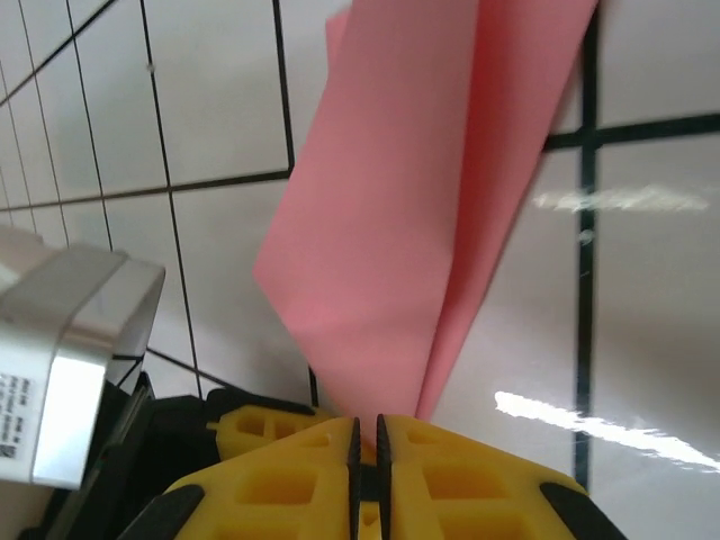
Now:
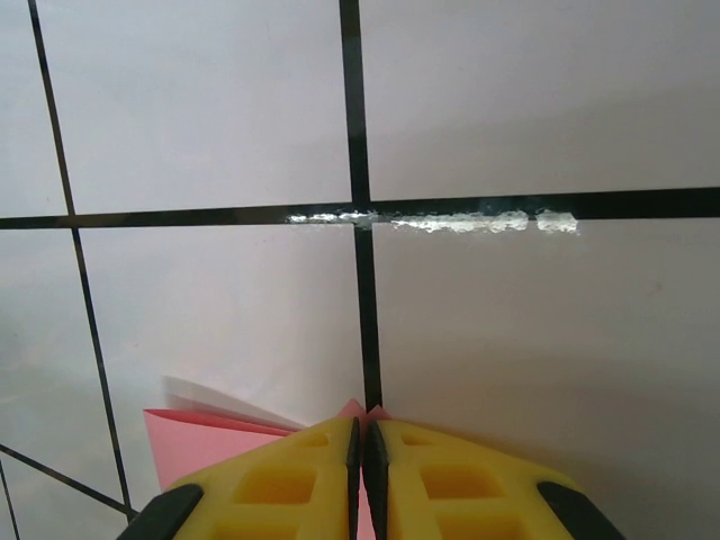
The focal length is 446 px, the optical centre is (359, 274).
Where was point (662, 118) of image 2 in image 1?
out of view
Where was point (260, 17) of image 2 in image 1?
out of view
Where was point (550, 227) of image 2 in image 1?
out of view
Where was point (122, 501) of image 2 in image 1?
[286, 165]
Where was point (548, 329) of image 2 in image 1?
out of view
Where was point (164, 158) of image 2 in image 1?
out of view
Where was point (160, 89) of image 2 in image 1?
out of view
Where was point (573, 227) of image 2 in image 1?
out of view
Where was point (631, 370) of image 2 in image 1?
out of view
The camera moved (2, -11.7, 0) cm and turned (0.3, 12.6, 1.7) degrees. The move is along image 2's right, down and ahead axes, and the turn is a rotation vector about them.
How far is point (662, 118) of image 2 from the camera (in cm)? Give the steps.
Match in image 1: out of view, so can't triangulate
Depth: about 5.8 cm
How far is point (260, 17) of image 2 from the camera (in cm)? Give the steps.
Match in image 1: out of view, so can't triangulate
Depth: about 8.6 cm
